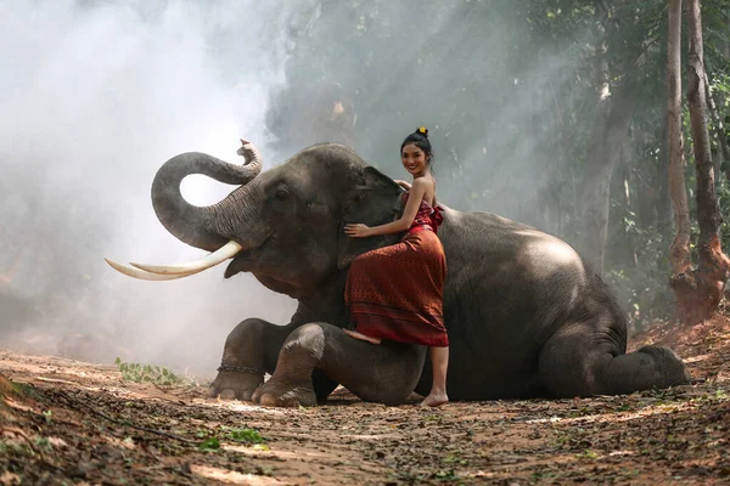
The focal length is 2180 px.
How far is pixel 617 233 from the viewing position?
156 feet

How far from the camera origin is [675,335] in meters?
26.9

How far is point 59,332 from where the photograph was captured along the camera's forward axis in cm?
3950

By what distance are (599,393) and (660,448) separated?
21.1 feet

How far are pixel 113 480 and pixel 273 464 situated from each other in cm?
205

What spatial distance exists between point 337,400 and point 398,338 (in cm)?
143

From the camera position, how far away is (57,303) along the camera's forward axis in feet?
137

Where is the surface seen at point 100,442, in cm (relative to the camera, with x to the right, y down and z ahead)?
(-107, 81, 880)

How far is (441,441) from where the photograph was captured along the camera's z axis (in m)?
11.9

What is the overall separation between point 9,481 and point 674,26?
77.8ft

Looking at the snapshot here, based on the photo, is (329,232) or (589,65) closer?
(329,232)

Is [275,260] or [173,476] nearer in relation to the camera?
[173,476]

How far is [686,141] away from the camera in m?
41.8

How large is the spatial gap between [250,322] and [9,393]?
8201 millimetres

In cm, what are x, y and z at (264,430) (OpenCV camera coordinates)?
(-56, 105, 1214)

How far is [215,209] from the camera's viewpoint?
56.0 feet

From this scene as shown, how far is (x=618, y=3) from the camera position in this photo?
42469mm

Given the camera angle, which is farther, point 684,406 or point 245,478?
point 684,406

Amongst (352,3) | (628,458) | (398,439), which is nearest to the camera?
(628,458)

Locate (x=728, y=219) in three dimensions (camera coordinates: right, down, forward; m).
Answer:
(5.90, -0.39, 35.47)

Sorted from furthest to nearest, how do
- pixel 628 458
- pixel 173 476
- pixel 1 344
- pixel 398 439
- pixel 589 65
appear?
pixel 589 65 → pixel 1 344 → pixel 398 439 → pixel 628 458 → pixel 173 476

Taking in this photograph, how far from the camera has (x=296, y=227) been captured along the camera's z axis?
686 inches

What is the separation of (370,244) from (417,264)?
103 centimetres
